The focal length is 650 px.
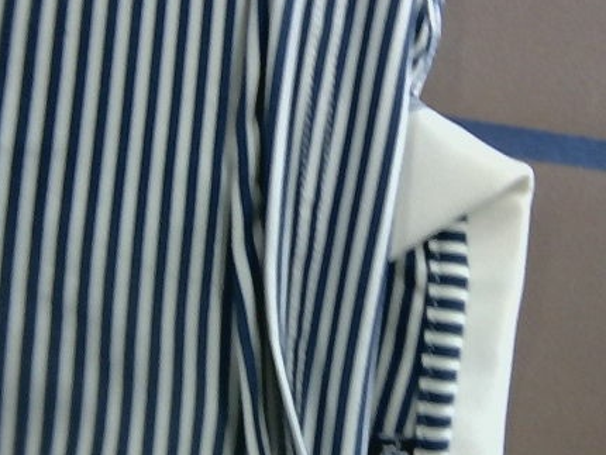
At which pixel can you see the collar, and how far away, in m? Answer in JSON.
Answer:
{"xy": [485, 317], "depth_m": 0.192}

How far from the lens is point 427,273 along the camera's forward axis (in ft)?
0.62

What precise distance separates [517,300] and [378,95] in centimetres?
7.4

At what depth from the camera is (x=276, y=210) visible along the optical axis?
0.18m

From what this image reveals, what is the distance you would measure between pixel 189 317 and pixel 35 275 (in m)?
0.04

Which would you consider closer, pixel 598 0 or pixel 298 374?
pixel 298 374

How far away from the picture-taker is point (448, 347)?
19.0cm

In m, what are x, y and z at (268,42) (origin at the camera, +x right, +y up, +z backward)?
(-0.009, 0.050, -0.178)

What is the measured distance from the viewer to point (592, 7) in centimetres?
20.9

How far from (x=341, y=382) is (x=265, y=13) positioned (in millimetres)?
104

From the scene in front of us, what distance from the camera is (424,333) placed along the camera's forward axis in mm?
189

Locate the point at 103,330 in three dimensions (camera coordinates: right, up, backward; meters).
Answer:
(-0.051, -0.027, -0.169)

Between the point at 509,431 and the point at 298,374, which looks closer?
the point at 298,374

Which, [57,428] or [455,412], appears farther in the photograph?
[455,412]

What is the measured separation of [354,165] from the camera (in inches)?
7.16

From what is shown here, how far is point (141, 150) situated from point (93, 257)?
0.100 feet

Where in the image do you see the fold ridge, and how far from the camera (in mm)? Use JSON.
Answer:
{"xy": [275, 317], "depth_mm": 176}

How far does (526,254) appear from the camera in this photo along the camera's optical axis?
0.20 m

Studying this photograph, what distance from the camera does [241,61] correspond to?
17.8cm
